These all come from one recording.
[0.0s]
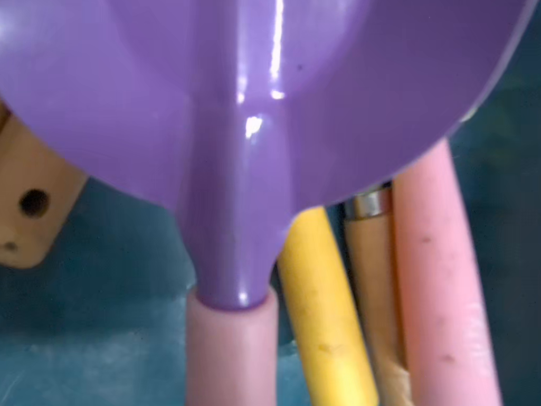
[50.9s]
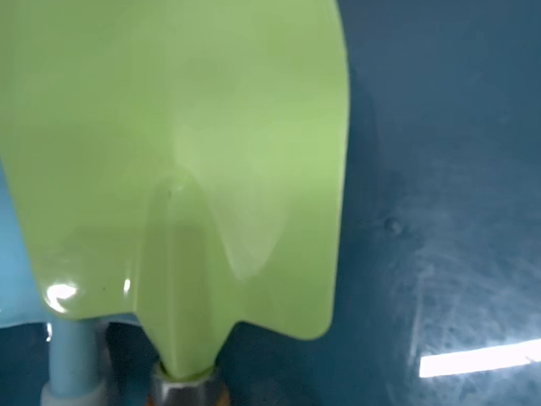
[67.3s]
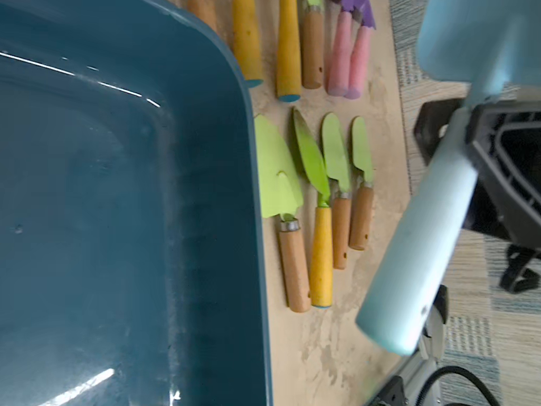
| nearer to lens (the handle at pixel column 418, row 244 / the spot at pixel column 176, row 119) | The handle at pixel column 418, row 244 |
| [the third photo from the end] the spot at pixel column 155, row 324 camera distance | 0.131 meters |
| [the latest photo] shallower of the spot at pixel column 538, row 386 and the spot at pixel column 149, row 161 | The spot at pixel column 149, row 161 |
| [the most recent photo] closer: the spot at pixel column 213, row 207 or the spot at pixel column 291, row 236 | The spot at pixel column 213, row 207 |
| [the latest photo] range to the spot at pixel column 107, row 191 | 0.213 meters |
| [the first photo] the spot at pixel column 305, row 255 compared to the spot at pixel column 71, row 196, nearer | The spot at pixel column 71, row 196 |
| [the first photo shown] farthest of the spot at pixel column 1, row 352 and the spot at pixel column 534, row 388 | The spot at pixel column 534, row 388 |
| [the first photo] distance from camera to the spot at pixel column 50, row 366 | 0.118 meters |
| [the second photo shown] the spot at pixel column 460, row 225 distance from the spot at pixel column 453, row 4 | 0.041 meters |
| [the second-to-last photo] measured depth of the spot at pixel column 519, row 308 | 0.084 meters |
